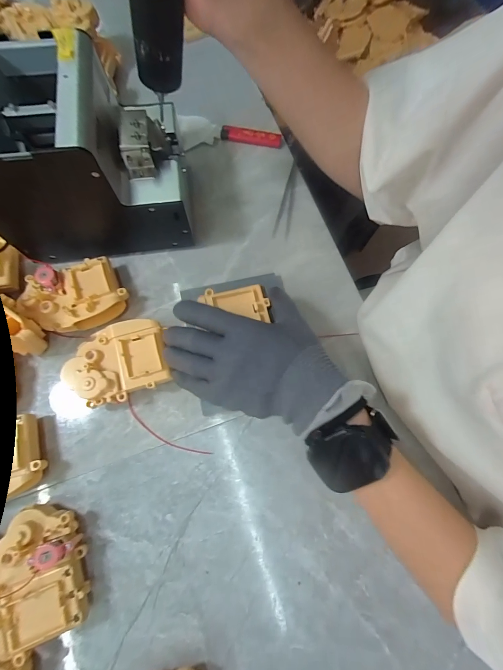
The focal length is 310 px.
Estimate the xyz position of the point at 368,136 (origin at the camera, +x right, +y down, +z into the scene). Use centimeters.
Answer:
(9.9, -16.9, 26.0)

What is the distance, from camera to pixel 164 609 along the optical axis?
10.57 inches

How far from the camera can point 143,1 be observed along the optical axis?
193mm

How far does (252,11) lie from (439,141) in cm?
15.3

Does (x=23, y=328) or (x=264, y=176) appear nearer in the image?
(x=23, y=328)

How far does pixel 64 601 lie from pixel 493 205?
425 mm

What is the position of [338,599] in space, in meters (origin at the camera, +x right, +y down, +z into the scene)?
(0.077, 0.235, 0.272)

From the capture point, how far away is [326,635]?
0.26m

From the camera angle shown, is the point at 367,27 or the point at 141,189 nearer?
the point at 141,189

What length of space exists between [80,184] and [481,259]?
12.05 inches

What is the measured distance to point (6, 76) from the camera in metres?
0.27

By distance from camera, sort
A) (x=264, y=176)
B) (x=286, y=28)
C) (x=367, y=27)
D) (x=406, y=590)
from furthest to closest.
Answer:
1. (x=367, y=27)
2. (x=264, y=176)
3. (x=406, y=590)
4. (x=286, y=28)

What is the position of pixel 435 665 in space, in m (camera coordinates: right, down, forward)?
(0.159, 0.285, 0.263)

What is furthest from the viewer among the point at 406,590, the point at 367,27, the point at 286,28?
the point at 367,27

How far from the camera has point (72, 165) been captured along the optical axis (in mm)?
233

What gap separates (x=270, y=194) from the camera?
0.39 meters

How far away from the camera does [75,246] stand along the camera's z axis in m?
0.33

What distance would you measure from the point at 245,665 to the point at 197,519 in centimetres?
11.9

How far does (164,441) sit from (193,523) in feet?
0.26

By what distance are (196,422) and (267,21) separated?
0.32 meters

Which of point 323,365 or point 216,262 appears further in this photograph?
point 216,262

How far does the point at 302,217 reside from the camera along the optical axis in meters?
0.38

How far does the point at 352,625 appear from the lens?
0.27 m
